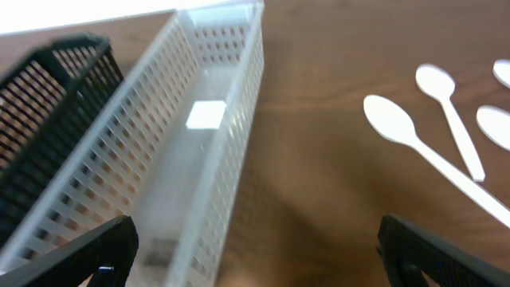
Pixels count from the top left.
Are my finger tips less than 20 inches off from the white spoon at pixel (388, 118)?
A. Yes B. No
A
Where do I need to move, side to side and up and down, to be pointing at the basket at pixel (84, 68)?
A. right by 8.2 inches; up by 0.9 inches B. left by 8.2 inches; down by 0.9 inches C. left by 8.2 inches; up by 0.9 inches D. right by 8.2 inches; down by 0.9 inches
C
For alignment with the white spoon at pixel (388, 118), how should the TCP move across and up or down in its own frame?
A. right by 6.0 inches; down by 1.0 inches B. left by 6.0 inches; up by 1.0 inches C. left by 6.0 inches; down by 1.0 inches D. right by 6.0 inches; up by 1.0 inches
A
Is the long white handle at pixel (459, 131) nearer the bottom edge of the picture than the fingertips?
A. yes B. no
B
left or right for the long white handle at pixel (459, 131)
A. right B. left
A
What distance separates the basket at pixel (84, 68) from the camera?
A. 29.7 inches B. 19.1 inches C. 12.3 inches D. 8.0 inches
C
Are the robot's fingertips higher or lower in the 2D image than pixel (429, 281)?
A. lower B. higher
B
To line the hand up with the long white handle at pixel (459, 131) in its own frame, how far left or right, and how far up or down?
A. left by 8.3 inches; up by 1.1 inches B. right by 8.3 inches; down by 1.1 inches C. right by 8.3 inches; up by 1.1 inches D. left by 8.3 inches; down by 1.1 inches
B
